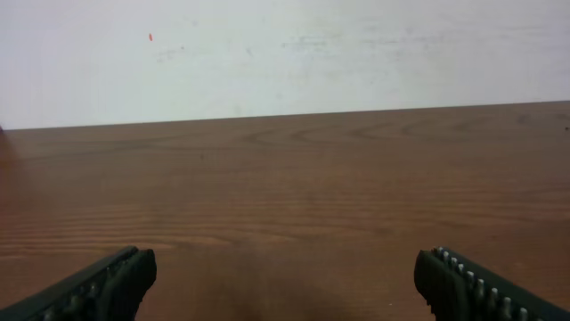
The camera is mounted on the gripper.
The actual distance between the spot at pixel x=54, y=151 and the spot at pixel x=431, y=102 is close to 74 cm.
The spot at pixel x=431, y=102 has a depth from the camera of 62 cm.
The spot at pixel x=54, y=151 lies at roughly 51 cm from the camera.
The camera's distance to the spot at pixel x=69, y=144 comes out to 53 cm.
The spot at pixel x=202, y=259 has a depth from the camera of 30 cm.
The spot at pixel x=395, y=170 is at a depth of 43 cm.
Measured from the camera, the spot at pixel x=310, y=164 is 45 cm away.
